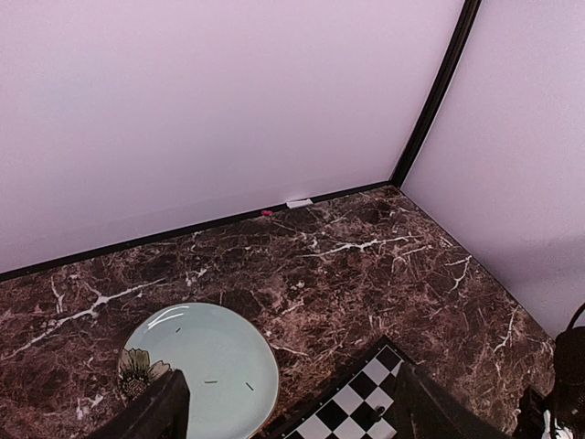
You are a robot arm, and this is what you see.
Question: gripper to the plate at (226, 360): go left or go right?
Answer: Left

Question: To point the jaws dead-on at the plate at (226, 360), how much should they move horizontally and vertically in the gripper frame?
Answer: Left by 0.077 m, then down by 0.224 m

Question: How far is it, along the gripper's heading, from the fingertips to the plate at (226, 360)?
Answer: 0.200 m

